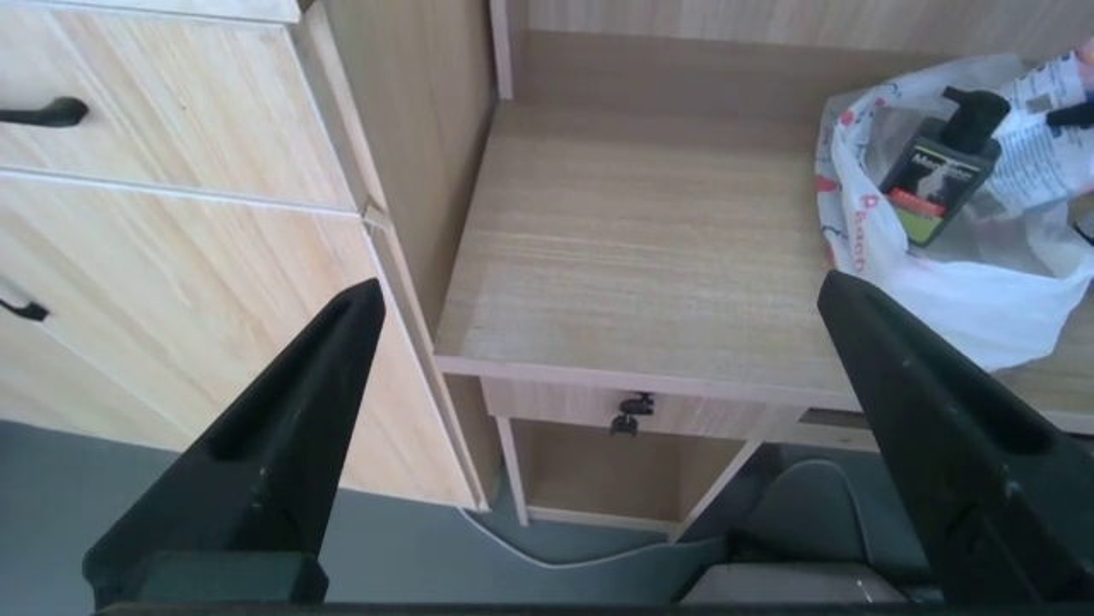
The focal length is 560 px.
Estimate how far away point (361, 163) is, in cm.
34.9
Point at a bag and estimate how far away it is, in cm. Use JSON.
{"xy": [994, 288], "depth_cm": 36.7}
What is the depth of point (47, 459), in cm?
116.6
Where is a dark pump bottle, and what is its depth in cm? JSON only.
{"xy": [944, 168], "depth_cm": 44.2}
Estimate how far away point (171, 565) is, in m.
0.065
